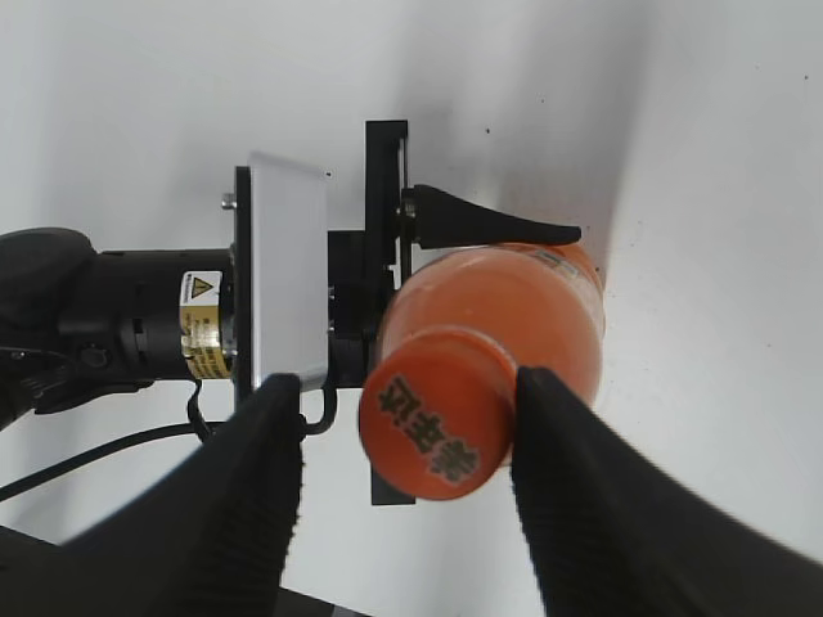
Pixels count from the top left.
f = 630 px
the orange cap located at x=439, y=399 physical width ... 0.029 metres.
